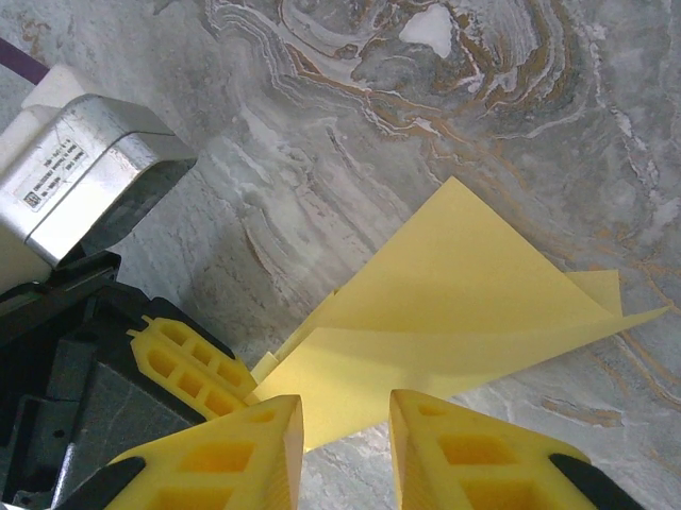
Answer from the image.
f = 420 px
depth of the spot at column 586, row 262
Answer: 14.0 cm.
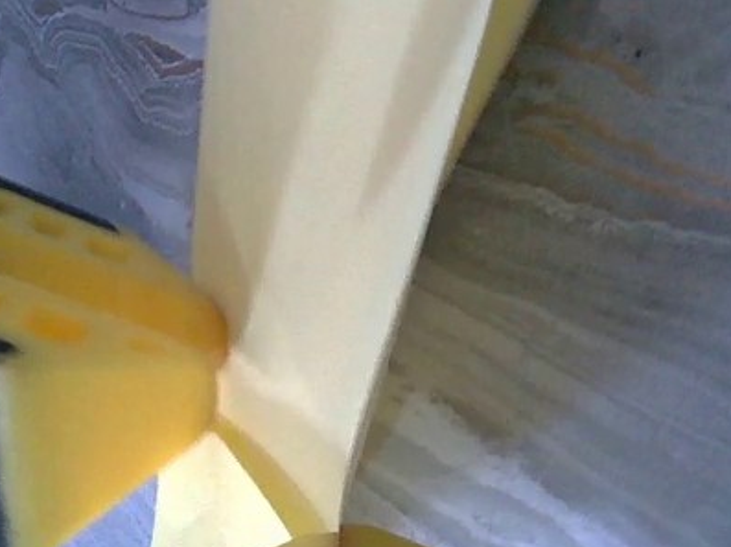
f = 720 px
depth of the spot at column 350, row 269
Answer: 12.1 cm.
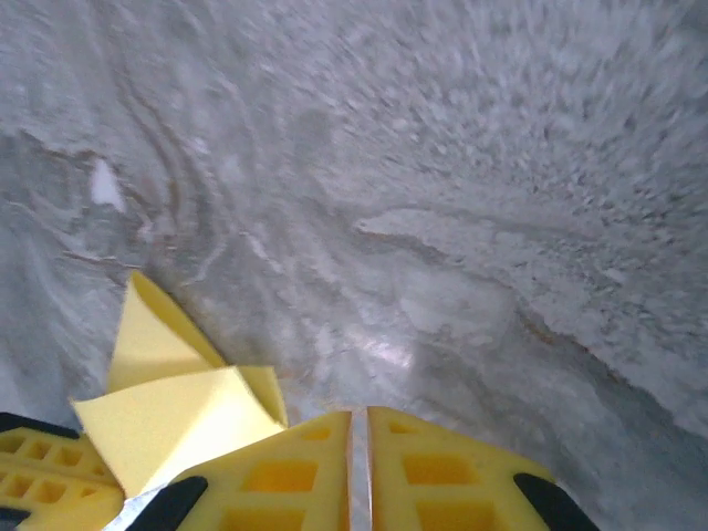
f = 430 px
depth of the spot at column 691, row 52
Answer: 6.0 cm.
